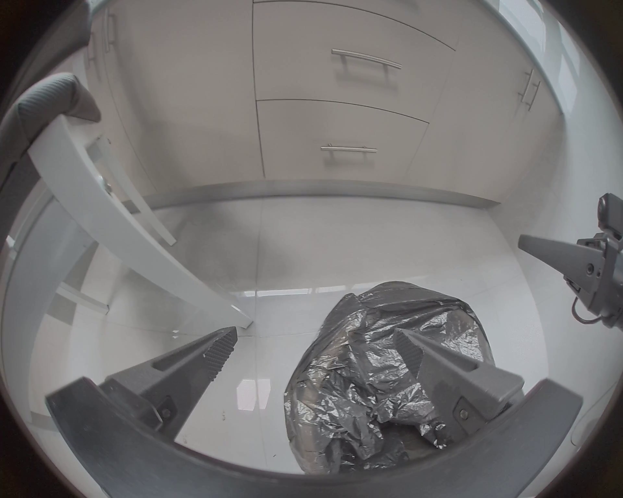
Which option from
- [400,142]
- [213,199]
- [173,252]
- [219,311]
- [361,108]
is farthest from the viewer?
[213,199]

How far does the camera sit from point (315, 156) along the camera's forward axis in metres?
0.429

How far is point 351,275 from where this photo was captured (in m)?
0.447

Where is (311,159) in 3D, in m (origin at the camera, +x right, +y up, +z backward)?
(-0.001, 0.250, -0.434)

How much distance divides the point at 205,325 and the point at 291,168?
0.473m

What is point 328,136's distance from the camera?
382 mm

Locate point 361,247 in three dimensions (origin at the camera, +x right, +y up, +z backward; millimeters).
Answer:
(154, 5, -502)

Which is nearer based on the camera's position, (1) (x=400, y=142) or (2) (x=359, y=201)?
(1) (x=400, y=142)

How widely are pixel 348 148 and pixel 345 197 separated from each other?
24.6 centimetres

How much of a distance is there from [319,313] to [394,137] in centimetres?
50.6

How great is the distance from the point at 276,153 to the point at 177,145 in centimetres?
27.6

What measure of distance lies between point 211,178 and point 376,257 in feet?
1.819

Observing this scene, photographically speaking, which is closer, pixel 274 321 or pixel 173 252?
pixel 274 321

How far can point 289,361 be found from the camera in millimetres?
316

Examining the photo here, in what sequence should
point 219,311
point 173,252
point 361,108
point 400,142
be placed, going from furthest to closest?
point 173,252 > point 400,142 > point 361,108 > point 219,311

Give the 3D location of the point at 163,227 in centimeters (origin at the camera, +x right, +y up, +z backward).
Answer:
(-43.3, 6.3, -39.1)

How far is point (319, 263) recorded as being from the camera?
46.2cm

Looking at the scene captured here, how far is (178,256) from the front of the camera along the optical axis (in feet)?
1.422

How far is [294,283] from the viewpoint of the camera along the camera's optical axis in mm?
422

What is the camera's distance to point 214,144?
0.353m

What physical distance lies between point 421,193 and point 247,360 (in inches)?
33.58

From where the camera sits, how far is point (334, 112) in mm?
328

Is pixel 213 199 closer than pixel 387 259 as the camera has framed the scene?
No
